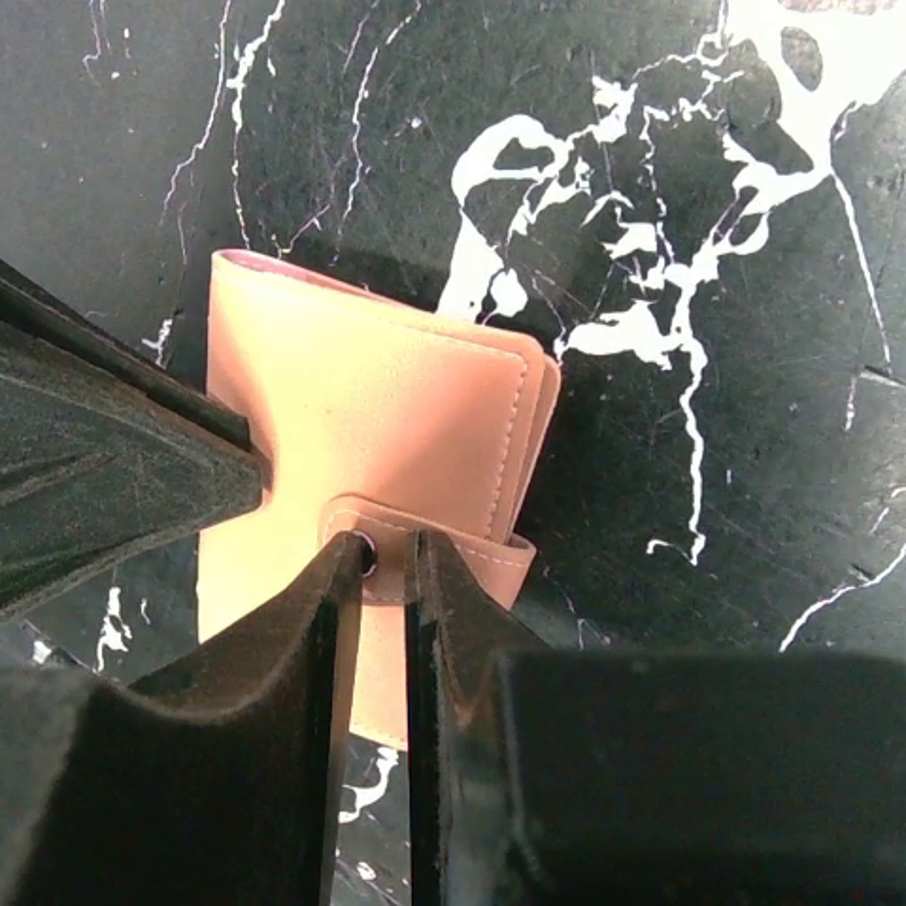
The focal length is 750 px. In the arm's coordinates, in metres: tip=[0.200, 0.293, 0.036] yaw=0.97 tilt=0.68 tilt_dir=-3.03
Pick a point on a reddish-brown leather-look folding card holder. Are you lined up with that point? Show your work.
Reddish-brown leather-look folding card holder: at (399, 419)
Going straight down, the gripper lands at: (393, 535)
Gap right in the image ~ 0.000 m
Gap up in the image ~ 0.024 m
Image right, in the arm's axes = (cos(yaw), sin(yaw)) = (cos(0.97), sin(0.97)) = (0.565, 0.825)
Image up, in the arm's axes = (-sin(yaw), cos(yaw)) = (-0.825, 0.565)
Move = gap right * image right + gap up * image up = 0.000 * (0.565, 0.825) + 0.024 * (-0.825, 0.565) = (-0.020, 0.014) m
Target = tip + move = (0.200, 0.293) + (-0.020, 0.014) = (0.180, 0.307) m
Length of the move = sqrt((-0.020)**2 + 0.014**2) = 0.024 m
Lined up (within 0.02 m)? 0.024 >= 0.02, so no
